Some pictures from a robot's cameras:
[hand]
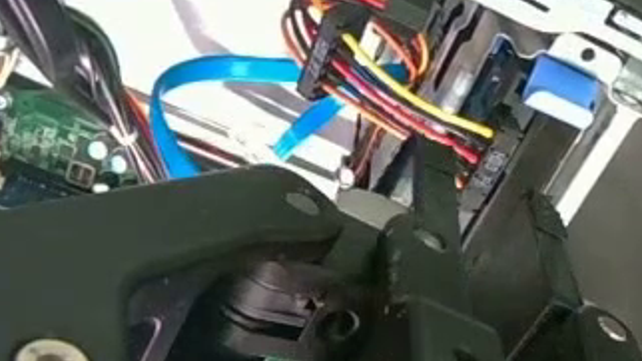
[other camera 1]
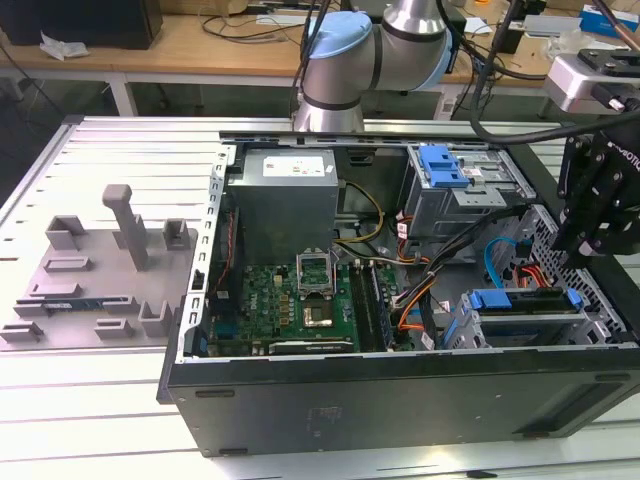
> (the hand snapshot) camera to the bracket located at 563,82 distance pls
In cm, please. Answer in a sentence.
The estimated depth of the bracket located at 563,82 from the camera is 18.8 cm.
